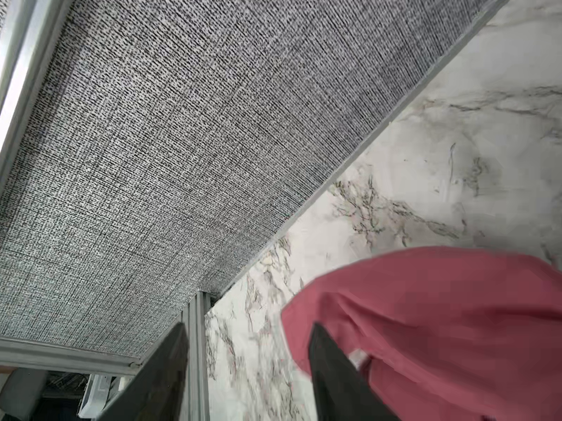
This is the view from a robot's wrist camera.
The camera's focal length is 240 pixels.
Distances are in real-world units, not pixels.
A straight line from the spot at pixel (146, 328) to the spot at pixel (178, 295) would be 0.127 m long.
Depth comparison of the spot at pixel (375, 112) and the spot at pixel (146, 328): the farther is the spot at pixel (146, 328).
Seen from the camera, the spot at pixel (228, 45) lies at a depth of 0.272 m.
The distance from the camera to the spot at pixel (178, 295) minus the distance to the spot at pixel (337, 394) comes out to 0.416 m.
Seen from the camera, the spot at pixel (83, 331) lies at a depth of 0.462 m.
